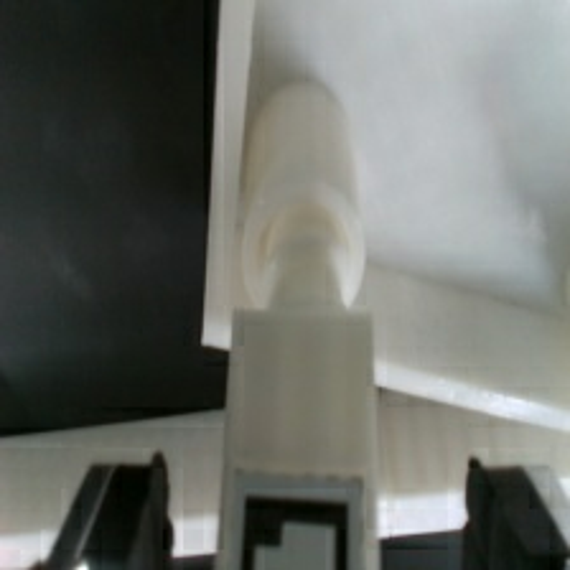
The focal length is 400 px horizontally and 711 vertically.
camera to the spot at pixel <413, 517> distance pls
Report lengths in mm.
~170 mm
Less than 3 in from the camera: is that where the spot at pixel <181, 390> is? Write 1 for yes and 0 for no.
0
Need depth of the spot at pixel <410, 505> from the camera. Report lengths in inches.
~7 in
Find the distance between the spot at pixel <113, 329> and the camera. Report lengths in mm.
~164 mm
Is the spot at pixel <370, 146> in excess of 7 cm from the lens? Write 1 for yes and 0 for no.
1
